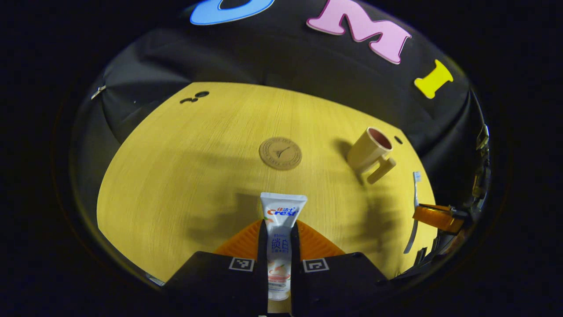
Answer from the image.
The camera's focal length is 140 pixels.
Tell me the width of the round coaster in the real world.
9.1 cm.
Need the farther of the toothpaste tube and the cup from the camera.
The cup.
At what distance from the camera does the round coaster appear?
30.1 cm.
